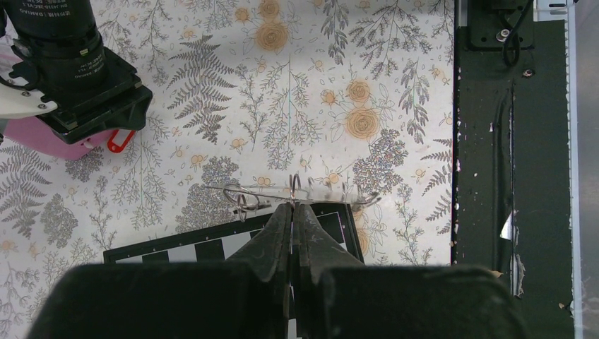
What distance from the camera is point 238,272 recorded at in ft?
0.115

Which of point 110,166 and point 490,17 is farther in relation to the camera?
point 110,166

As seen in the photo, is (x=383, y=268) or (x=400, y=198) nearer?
(x=383, y=268)

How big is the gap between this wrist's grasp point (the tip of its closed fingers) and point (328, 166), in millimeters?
234

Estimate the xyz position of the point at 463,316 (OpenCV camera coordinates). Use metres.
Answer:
(0.016, 0.014, 0.030)

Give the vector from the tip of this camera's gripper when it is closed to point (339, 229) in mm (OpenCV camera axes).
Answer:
(46, 47, 198)

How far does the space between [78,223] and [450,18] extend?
565 mm

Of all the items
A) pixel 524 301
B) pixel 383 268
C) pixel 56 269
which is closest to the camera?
pixel 383 268

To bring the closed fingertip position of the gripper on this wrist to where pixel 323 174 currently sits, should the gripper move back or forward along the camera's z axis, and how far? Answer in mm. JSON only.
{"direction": "forward", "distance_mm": 229}

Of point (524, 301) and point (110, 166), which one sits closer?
point (524, 301)

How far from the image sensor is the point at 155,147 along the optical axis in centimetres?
41.4

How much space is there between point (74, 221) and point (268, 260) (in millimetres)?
458

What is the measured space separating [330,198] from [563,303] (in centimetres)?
27.3

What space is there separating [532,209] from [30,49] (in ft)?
1.678

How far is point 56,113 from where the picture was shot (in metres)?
0.273

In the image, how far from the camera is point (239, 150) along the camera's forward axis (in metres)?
0.397

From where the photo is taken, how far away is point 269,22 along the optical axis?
414 millimetres

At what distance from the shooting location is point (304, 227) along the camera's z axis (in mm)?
107

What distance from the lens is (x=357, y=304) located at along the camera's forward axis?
30mm

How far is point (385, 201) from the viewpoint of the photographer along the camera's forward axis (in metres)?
0.364

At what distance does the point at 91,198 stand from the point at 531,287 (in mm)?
558

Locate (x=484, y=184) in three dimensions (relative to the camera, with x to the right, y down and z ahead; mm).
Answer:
(213, 14, 350)

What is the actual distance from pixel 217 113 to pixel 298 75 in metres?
0.119

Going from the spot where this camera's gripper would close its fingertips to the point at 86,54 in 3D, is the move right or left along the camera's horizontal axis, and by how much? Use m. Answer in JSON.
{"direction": "left", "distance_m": 0.186}

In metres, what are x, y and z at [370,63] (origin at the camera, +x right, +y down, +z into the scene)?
(0.089, -0.139, 0.388)

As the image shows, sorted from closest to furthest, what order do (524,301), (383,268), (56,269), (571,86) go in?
(383,268)
(524,301)
(571,86)
(56,269)

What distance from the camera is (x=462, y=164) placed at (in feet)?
1.169
